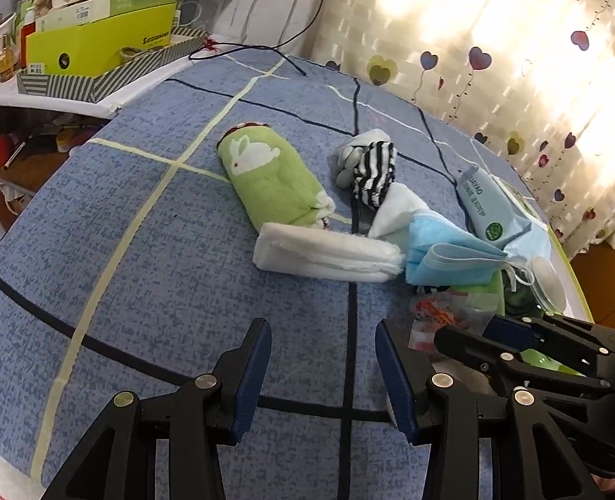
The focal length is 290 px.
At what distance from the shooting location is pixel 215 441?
2.50 inches

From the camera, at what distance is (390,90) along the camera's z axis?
0.571 m

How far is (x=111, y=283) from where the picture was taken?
0.478 feet

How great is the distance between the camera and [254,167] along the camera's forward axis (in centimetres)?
21.0

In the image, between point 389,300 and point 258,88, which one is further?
point 258,88

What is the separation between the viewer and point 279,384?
14.7cm

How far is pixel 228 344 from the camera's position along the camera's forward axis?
15.2cm

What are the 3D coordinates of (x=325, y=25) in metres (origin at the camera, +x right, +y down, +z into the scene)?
(0.031, -0.477, 0.470)

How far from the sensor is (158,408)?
67mm

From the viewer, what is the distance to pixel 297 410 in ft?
0.460

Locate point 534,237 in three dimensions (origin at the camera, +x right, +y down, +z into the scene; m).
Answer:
(0.261, -0.015, 0.253)

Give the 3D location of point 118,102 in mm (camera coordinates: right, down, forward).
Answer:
(-242, -186, 267)

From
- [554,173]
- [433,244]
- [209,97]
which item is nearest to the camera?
[433,244]

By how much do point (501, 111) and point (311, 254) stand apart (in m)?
0.764

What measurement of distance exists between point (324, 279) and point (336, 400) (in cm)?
8.5

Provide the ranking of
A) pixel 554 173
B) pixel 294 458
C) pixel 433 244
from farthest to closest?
pixel 554 173 > pixel 433 244 > pixel 294 458

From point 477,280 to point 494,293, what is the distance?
2.6cm

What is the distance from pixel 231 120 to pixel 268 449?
1.000 ft

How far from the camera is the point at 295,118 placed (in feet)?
1.094

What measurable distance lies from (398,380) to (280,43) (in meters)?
0.764

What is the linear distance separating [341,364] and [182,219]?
147mm

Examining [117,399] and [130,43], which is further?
[130,43]

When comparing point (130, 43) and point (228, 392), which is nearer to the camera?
point (228, 392)
